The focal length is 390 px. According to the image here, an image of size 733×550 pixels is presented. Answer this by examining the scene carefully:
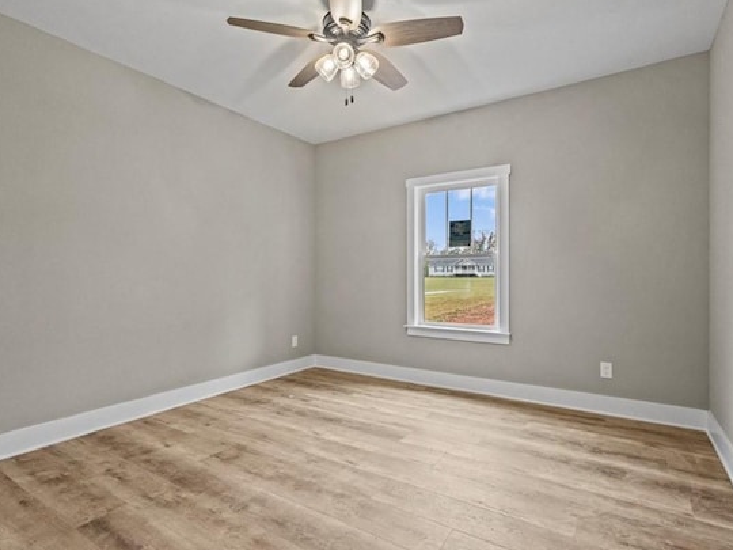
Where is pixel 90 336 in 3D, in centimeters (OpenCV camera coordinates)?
(-205, 45, 289)

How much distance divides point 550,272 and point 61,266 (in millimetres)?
3863

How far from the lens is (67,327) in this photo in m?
2.77

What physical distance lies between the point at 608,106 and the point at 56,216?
170 inches

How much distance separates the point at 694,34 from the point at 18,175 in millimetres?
4630

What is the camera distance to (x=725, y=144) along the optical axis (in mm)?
2485

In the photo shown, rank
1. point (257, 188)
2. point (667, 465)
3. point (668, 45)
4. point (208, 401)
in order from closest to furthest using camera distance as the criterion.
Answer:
point (667, 465)
point (668, 45)
point (208, 401)
point (257, 188)

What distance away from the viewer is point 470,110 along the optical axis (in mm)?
3925

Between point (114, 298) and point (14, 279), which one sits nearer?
point (14, 279)

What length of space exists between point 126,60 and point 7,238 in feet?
5.24

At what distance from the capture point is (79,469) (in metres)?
2.34

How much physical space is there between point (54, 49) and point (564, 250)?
165 inches

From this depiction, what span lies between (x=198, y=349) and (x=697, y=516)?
3.63m

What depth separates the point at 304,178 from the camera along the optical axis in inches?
193

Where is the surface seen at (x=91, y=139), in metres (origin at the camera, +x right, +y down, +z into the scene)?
(-2.06, -1.02, 2.91)

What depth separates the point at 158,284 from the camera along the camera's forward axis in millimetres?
3340

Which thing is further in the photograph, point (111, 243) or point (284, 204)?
point (284, 204)

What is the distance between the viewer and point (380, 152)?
14.8 ft

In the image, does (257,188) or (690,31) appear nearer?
(690,31)

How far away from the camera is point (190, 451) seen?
2597mm

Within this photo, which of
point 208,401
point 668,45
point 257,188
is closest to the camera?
point 668,45

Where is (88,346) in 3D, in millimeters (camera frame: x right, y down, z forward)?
(-2057, 533, 2884)

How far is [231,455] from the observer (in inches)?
100
